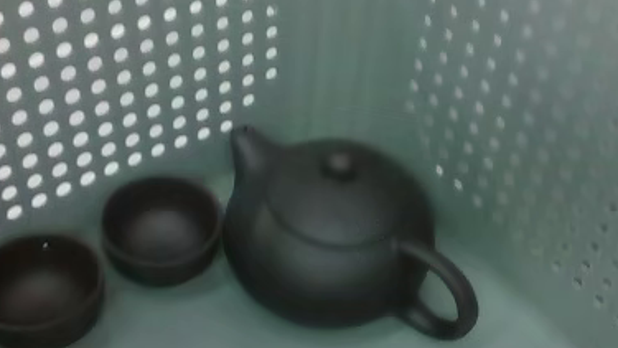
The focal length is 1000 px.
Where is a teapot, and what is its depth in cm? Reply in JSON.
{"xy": [333, 236], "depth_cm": 37.1}
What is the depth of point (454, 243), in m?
0.43
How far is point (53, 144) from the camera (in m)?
0.37
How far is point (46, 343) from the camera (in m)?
0.37
